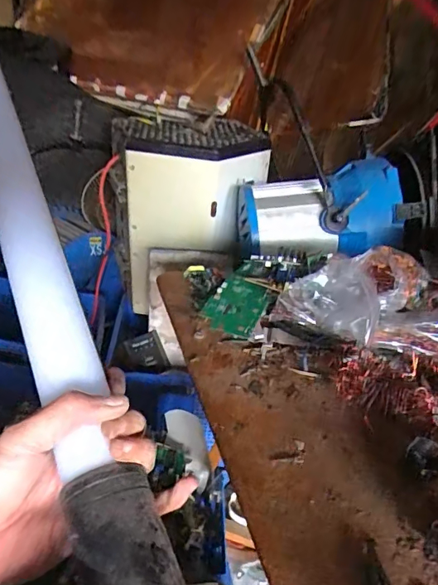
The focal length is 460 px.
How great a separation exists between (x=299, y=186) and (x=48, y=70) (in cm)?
126.1

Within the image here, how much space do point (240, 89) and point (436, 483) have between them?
1.509m

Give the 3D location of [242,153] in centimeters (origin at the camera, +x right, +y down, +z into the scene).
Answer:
(7.5, -42.4, 150.5)

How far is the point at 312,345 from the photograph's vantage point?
2.288 feet

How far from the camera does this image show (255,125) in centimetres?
173.1

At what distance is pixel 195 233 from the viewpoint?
1550 mm

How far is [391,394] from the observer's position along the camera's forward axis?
1.814 ft

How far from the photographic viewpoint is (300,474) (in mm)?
459

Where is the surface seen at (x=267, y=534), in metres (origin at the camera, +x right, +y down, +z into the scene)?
(0.043, 0.214, 0.383)

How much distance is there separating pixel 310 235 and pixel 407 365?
71.6cm

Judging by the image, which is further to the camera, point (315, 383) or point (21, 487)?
point (315, 383)

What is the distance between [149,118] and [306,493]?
5.347ft

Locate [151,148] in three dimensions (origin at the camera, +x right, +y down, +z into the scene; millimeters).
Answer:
(-201, -422, 1451)

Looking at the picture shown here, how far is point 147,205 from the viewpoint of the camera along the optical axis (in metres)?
1.543

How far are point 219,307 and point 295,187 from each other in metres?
0.728

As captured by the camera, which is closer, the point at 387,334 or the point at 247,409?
the point at 247,409

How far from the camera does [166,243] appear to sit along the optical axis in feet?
5.211

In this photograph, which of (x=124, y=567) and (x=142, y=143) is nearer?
(x=124, y=567)

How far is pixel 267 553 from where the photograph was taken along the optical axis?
36.4cm

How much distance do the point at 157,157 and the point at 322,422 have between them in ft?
3.621

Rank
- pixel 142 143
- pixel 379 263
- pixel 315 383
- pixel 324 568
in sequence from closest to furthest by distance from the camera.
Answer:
pixel 324 568 < pixel 315 383 < pixel 379 263 < pixel 142 143

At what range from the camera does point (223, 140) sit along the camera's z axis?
1.546 metres

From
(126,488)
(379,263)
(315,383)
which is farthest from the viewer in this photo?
(379,263)
